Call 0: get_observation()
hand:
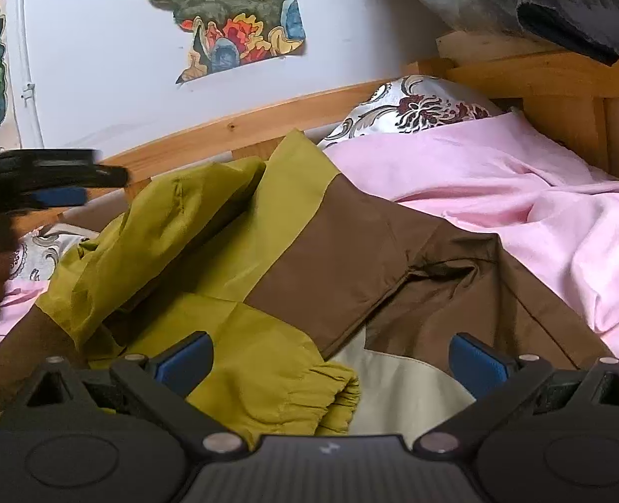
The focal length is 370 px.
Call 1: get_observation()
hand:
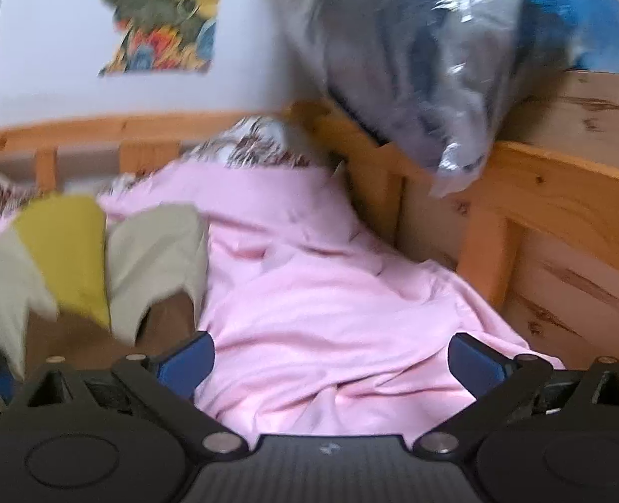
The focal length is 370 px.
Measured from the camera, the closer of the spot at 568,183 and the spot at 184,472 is the spot at 184,472.
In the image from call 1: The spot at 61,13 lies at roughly 52.1 centimeters from the camera.
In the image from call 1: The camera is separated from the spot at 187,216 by 37.4 centimeters.
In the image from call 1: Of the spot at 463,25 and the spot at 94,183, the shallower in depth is the spot at 463,25.
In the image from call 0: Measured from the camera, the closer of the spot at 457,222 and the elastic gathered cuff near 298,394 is the elastic gathered cuff near 298,394.
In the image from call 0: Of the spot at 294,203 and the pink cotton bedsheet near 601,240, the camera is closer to the pink cotton bedsheet near 601,240.
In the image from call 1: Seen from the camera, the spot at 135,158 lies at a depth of 62.5 centimeters.
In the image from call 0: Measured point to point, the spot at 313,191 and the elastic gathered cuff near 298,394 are 22.6 centimeters apart.
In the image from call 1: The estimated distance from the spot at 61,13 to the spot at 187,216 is 62.6 centimeters.
